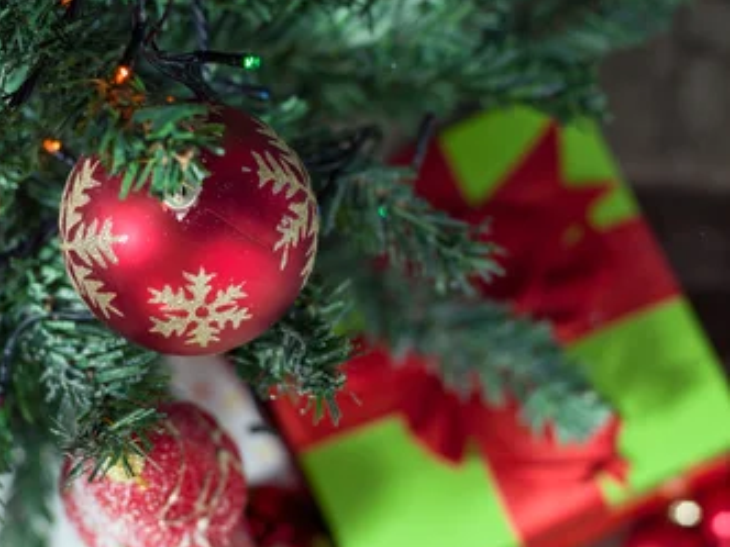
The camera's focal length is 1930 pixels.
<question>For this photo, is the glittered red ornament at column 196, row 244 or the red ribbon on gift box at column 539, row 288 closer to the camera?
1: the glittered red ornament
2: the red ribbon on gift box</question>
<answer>1: the glittered red ornament</answer>
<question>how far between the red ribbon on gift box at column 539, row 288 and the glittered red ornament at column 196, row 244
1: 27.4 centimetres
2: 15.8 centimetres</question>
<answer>1: 27.4 centimetres</answer>
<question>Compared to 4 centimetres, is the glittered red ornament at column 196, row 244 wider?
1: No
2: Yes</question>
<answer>2: Yes</answer>
